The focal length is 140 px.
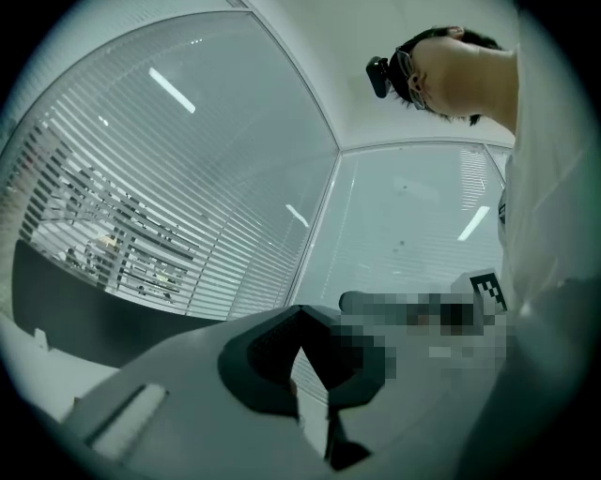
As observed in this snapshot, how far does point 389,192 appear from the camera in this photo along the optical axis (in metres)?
0.72

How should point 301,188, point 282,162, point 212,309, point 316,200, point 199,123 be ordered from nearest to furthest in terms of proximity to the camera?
point 199,123 < point 212,309 < point 282,162 < point 301,188 < point 316,200

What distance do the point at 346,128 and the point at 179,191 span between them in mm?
1456

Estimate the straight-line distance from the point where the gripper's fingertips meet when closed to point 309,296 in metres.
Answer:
0.67

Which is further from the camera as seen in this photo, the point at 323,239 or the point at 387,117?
the point at 387,117

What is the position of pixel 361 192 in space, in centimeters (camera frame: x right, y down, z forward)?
(38.9, -28.3, 82.8)

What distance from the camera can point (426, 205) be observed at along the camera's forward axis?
56.4 cm

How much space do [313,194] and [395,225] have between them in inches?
19.65

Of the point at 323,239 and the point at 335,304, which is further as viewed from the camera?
the point at 323,239

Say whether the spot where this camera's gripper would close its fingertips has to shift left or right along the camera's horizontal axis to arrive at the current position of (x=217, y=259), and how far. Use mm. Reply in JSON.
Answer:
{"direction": "left", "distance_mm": 285}

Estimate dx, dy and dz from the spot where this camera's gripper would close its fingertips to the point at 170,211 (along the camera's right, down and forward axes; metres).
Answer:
(-0.360, -0.125, 0.196)

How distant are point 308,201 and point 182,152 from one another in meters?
0.65

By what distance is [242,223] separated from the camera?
0.51 m

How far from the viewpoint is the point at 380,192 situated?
0.75 metres

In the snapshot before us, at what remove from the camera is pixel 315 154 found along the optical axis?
0.82 metres

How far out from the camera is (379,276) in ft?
1.90

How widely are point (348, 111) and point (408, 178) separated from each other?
113.1cm

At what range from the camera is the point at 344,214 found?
0.83 m

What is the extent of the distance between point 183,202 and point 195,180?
7.7 cm

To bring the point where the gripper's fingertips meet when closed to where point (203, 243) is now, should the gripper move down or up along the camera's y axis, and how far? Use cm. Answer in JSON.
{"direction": "up", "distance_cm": 3.5}

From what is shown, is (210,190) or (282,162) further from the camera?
(282,162)

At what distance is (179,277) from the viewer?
0.34m

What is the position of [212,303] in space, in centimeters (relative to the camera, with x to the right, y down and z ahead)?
(-30.3, 23.2, 42.6)

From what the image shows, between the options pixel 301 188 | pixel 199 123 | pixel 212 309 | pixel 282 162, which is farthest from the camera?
pixel 301 188

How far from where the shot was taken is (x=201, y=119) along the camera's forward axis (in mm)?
310

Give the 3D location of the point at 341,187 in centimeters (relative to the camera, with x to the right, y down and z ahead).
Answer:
(29.4, -34.6, 93.6)

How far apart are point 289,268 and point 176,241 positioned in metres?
0.55
